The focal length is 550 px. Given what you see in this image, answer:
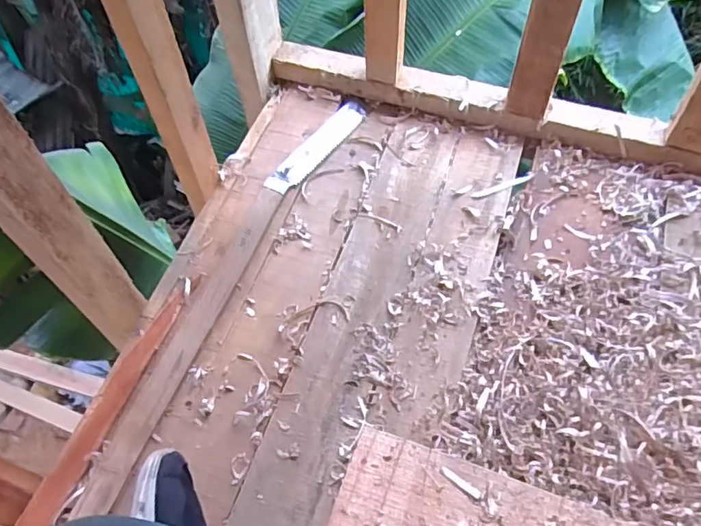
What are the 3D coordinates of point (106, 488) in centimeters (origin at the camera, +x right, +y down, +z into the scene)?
(-23.3, 21.5, 52.5)

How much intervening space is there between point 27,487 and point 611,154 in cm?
75.7

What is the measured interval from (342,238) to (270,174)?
0.448ft

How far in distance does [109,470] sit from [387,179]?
1.513 feet

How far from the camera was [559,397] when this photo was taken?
0.554 m

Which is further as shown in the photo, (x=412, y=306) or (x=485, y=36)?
(x=485, y=36)

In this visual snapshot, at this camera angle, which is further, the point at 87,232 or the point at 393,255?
the point at 393,255

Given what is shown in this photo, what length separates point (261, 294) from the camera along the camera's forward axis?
64.5 cm

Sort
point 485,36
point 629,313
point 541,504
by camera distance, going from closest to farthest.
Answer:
point 541,504, point 629,313, point 485,36

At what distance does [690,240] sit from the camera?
651mm

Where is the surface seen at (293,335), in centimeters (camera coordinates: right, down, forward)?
(-6.4, 8.1, 61.6)

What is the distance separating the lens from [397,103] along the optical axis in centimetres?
77.9

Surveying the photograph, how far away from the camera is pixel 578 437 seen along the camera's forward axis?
1.744ft

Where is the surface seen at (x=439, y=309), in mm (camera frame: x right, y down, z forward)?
(100, 52, 621)

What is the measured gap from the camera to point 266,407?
1.886ft

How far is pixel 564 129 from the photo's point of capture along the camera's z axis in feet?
2.379

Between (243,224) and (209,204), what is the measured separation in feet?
0.193

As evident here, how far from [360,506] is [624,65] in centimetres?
150.2

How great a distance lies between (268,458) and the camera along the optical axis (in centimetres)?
54.9

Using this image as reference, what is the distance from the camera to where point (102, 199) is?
44.70 inches

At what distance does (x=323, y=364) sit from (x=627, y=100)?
130.3cm

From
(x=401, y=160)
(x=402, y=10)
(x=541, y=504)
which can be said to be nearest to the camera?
(x=541, y=504)
